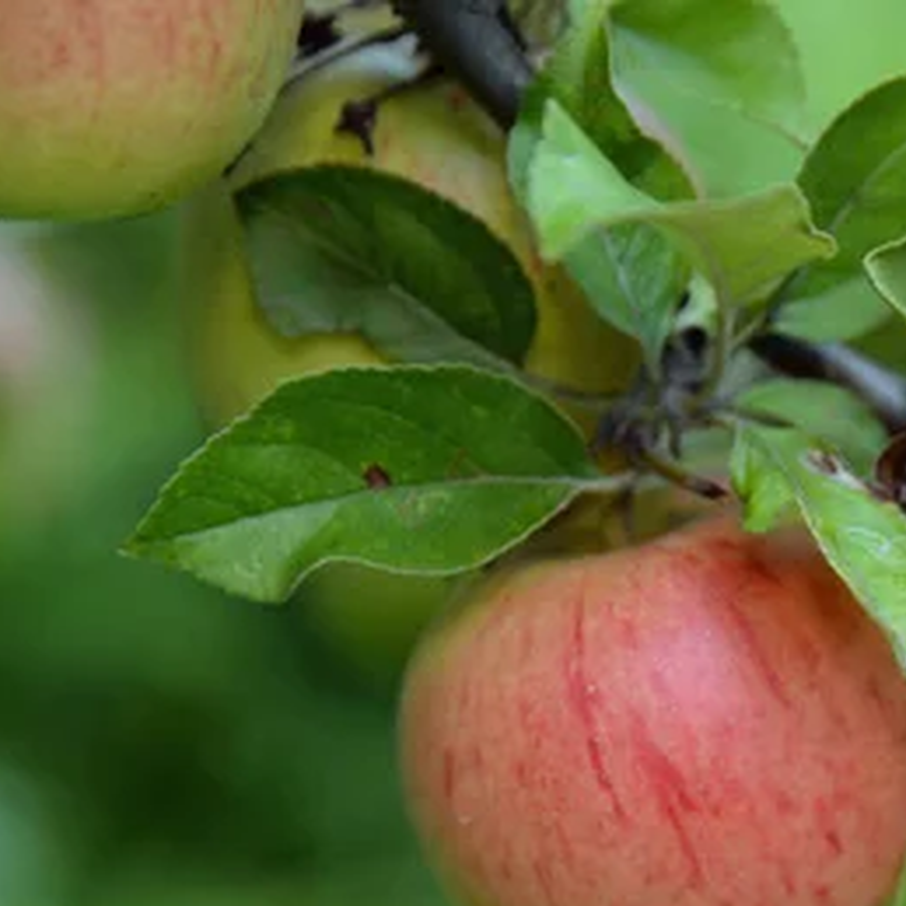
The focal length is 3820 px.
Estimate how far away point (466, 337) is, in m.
0.530
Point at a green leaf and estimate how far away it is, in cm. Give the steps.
Location: (369, 480)
Edge pixels: (141, 522), (582, 442)
Span in pixels = sqrt((582 - 141)^2 + (522 - 442)^2) = 448 px
Real span: about 5.9 cm
Depth = focal length * real span / span in pixels = 3820 * 5.9 / 448 = 50.3 cm
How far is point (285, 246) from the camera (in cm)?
52.8
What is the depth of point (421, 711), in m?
0.528
